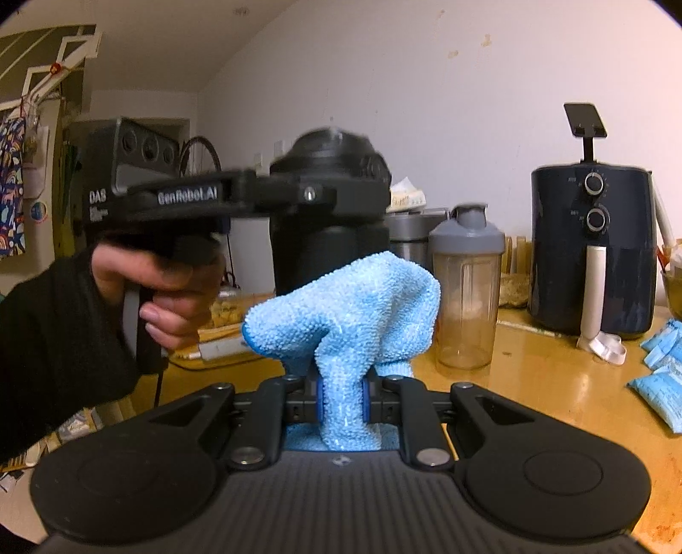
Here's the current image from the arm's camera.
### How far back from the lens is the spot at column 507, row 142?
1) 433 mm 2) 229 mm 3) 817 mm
3

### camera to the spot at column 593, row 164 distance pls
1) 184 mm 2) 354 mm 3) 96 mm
2

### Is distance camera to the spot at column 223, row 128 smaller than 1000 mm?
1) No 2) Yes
1

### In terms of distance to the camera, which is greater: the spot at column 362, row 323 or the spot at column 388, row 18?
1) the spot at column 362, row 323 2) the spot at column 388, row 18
2

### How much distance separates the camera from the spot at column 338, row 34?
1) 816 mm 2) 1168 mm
2

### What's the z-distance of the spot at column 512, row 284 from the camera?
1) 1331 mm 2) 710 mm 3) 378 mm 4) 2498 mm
2

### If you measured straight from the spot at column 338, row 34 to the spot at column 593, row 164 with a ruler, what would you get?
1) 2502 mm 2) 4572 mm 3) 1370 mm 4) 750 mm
3

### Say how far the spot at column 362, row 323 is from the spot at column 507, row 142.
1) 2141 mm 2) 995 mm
2

